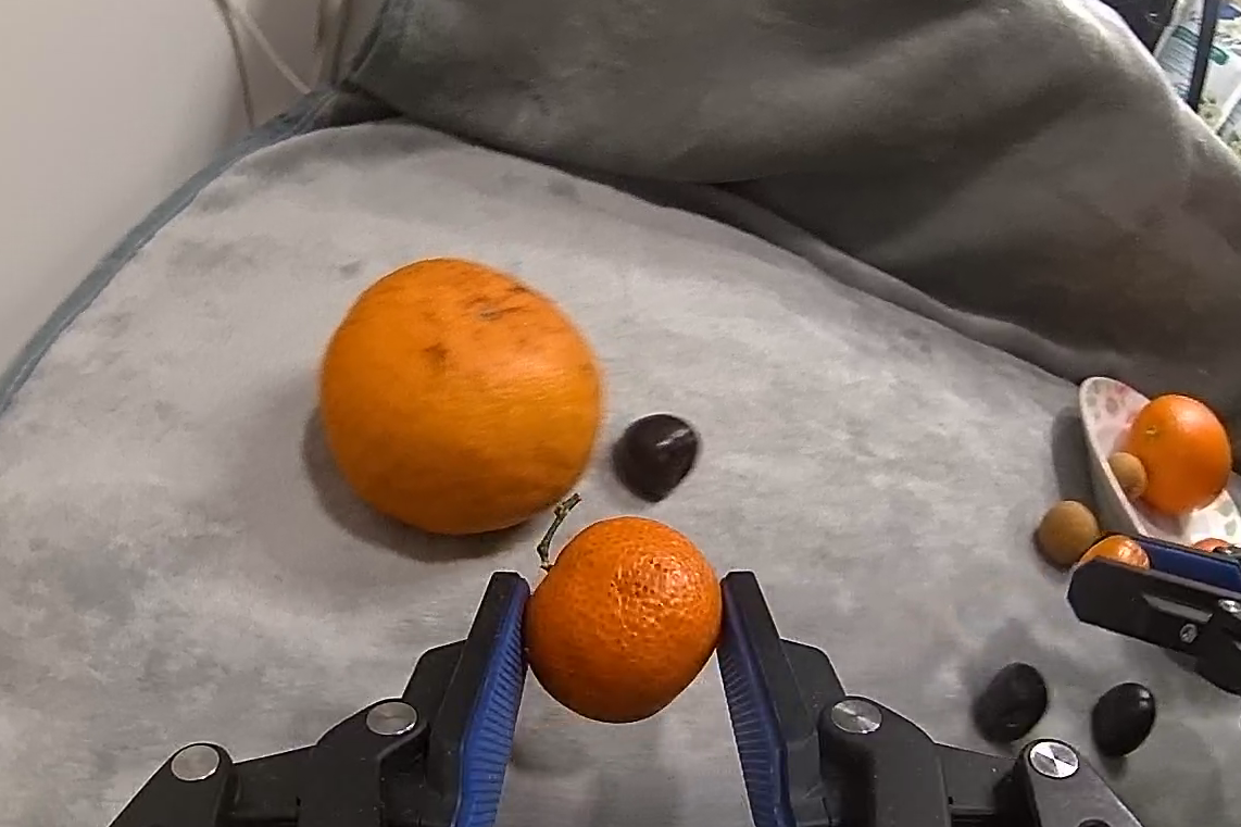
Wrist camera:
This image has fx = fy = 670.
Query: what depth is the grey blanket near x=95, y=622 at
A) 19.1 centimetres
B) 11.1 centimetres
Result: B
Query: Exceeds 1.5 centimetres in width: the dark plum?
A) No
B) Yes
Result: B
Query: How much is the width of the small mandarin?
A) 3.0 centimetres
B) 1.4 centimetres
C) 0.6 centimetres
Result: A
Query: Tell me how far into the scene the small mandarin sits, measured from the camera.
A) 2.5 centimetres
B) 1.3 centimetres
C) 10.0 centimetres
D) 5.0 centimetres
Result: C
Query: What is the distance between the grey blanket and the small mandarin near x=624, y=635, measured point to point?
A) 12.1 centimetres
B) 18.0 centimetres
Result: A
